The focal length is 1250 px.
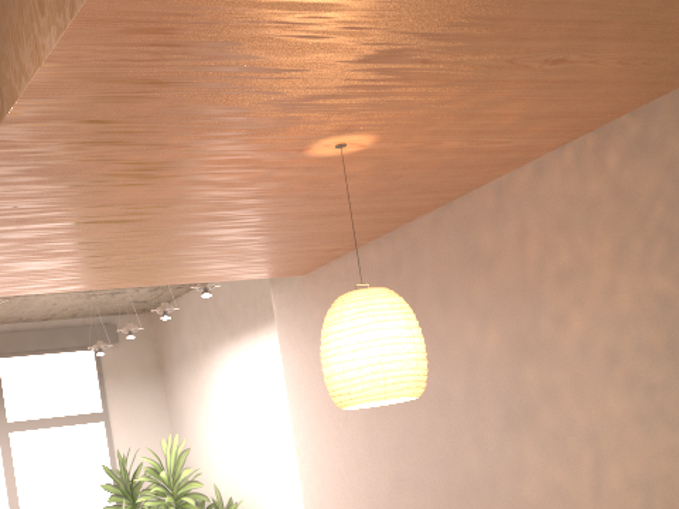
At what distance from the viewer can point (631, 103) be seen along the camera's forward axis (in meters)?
5.23

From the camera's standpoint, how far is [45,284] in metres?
6.80

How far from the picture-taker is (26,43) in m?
3.80

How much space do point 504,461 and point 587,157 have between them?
153 centimetres

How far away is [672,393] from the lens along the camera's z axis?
5.15m

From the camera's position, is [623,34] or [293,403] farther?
[293,403]

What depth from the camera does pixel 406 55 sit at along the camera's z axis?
418 centimetres

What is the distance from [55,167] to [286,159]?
951 millimetres

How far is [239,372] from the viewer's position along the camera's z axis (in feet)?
34.2

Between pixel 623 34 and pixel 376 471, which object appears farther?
pixel 376 471

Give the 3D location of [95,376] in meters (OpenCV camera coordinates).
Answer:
(-2.30, 1.13, 11.63)

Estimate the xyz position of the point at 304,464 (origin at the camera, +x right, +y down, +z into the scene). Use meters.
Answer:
(-0.22, 1.34, 7.95)

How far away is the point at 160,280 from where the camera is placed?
285 inches

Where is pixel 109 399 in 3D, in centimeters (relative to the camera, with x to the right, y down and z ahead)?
(-217, 135, 1165)

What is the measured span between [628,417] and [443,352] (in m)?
1.38

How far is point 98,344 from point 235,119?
6.68 m

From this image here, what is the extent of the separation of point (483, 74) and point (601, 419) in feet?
5.87

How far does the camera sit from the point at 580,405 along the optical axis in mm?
5632

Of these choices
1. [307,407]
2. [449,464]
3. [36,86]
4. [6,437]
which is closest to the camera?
[36,86]

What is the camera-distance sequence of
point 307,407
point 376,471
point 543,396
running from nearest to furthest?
1. point 543,396
2. point 376,471
3. point 307,407

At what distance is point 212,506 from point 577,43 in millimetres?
7467

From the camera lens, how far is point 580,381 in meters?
5.63

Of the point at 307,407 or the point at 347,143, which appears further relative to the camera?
the point at 307,407
